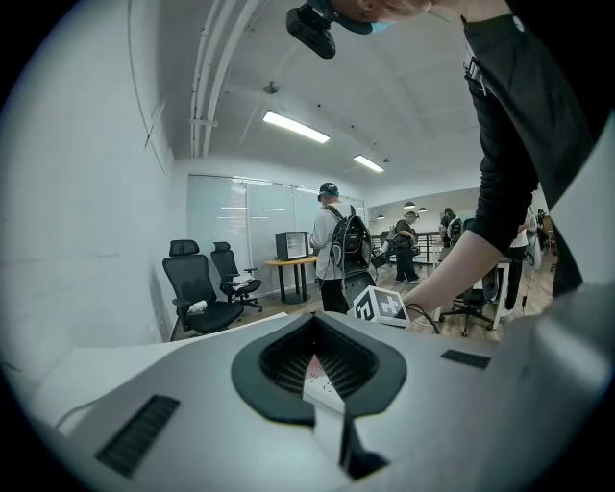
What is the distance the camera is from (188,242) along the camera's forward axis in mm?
1387

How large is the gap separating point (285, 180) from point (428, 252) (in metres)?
4.828

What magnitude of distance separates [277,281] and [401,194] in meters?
4.919

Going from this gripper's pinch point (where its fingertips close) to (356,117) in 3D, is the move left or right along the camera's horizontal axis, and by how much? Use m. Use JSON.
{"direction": "right", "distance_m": 1.099}

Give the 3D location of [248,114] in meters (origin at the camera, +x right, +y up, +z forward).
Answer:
(-1.167, 2.490, 2.099)

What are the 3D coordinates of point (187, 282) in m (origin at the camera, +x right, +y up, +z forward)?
(-1.285, -0.399, 1.245)

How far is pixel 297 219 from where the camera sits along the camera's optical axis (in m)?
3.432

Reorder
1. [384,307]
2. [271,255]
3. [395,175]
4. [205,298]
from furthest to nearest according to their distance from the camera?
[395,175] → [271,255] → [205,298] → [384,307]

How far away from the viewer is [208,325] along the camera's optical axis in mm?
972

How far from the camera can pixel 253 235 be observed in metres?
2.771

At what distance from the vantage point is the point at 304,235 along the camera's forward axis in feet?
8.973

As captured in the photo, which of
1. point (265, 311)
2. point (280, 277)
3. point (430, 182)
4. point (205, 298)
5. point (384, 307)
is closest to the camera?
point (384, 307)

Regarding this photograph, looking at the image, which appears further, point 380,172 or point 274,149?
point 380,172

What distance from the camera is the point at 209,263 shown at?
225.8 centimetres

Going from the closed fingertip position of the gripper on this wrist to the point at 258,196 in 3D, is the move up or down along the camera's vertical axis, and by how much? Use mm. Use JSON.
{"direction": "up", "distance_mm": 1050}

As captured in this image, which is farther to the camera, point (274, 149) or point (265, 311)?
point (274, 149)

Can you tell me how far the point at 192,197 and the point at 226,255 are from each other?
1192mm

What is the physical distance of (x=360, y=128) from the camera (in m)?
2.991

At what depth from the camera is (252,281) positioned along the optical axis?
2.354 m

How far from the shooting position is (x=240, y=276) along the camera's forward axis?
2148 mm

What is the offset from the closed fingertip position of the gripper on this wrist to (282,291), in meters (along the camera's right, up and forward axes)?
(-0.516, -0.827, 2.484)

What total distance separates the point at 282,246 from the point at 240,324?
139.2 centimetres

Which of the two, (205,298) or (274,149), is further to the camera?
(274,149)

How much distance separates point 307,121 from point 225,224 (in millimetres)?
2674

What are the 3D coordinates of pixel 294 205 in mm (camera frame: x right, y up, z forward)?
(-355, 945, 3389)

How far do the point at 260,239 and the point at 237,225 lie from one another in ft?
1.771

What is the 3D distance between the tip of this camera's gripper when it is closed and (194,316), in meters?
1.609
